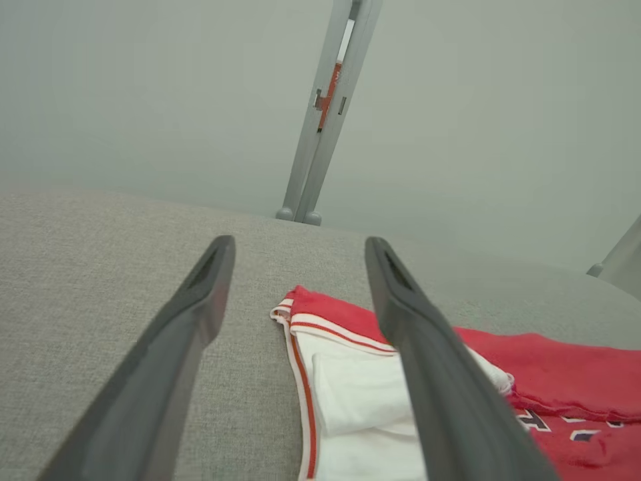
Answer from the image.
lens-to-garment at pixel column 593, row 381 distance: 0.299 metres
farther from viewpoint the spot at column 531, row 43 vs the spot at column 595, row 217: the spot at column 595, row 217
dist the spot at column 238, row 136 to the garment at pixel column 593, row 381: 0.623 metres
